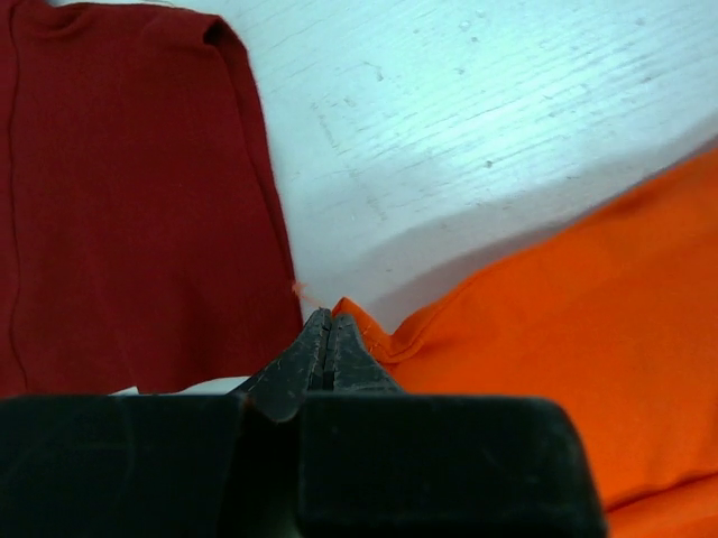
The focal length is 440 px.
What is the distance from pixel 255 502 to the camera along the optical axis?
0.052 meters

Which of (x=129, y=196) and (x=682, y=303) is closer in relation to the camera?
(x=682, y=303)

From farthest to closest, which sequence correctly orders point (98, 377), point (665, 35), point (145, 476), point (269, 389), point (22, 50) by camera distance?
point (98, 377) → point (22, 50) → point (665, 35) → point (269, 389) → point (145, 476)

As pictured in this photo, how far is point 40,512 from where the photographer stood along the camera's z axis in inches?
1.18

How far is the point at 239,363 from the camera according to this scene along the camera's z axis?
9.19 inches

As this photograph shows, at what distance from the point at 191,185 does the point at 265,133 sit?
44 millimetres

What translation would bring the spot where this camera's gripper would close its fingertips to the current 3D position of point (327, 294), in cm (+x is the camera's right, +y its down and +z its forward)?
(-0.6, -0.6, 7.2)

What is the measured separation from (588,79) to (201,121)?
0.569 feet

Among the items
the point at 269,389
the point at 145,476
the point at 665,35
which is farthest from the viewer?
the point at 665,35

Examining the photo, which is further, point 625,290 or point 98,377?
point 98,377

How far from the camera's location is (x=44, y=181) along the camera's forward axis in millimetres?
220

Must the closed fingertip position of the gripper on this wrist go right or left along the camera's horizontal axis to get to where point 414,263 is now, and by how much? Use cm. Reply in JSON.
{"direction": "right", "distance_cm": 3.6}

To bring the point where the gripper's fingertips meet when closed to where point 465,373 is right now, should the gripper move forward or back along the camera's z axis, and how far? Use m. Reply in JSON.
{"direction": "forward", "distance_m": 0.051}

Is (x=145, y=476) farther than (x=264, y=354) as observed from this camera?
No

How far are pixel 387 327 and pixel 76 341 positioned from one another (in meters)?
0.168

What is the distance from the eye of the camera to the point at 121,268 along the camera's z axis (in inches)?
8.88

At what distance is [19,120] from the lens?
214 mm

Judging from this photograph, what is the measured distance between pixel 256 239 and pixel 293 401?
14.9 cm

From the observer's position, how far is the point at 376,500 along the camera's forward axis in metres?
0.030

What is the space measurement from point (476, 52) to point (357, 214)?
88 mm

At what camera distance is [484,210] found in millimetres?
204

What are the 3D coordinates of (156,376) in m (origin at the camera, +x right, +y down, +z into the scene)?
(-0.102, 0.054, 0.229)

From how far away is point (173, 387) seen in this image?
0.745 ft

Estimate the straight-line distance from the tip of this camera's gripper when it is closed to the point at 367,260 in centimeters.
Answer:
7.1

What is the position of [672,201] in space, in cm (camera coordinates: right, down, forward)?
(13.7, -3.1, 18.6)

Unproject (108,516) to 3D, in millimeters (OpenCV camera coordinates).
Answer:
(-17, 17, 30)

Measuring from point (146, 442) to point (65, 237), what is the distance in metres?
0.236
